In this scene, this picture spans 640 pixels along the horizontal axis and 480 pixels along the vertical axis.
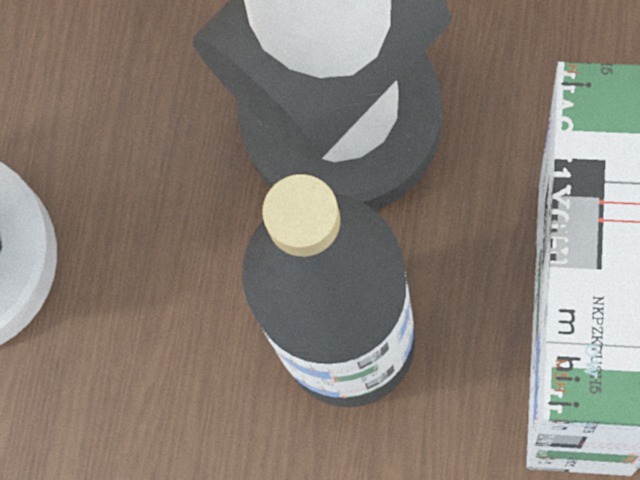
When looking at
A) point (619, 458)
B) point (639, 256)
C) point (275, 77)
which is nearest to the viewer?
point (639, 256)

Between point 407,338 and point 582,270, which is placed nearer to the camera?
point 582,270

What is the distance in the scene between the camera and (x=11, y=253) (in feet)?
3.232

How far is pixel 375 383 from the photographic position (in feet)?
3.043

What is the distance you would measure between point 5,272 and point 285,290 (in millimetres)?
265

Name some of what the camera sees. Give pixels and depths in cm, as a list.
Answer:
- bottle [330, 292]: 76.7 cm

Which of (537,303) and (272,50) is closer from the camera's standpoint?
(272,50)

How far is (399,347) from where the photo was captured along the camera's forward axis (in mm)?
896

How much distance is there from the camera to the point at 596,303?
76.9 cm

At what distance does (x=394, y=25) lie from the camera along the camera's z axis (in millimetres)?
844

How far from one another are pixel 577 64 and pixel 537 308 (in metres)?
0.171

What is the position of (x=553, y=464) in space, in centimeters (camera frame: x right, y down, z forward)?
(12.6, 12.1, 93.6)

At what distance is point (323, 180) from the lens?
0.980 m

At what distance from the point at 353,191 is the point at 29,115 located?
20.8cm

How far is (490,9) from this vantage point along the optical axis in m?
1.033

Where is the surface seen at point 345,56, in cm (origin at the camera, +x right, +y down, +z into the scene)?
(1.2, -8.5, 80.9)

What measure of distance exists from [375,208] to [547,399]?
265 millimetres

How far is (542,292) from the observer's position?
854 millimetres
